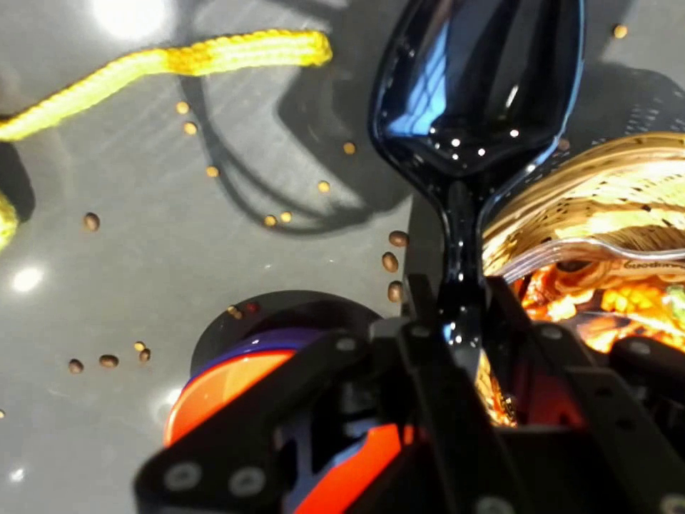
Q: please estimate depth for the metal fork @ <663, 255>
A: 21.6 cm
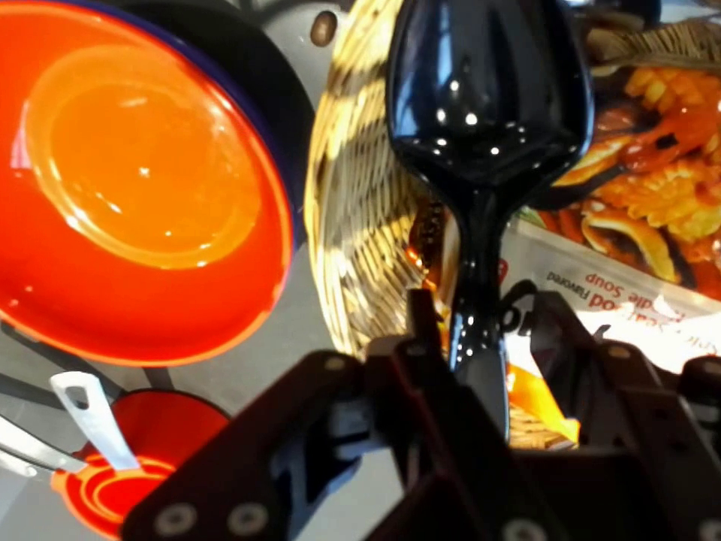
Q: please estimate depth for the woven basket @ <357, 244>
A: 19.7 cm
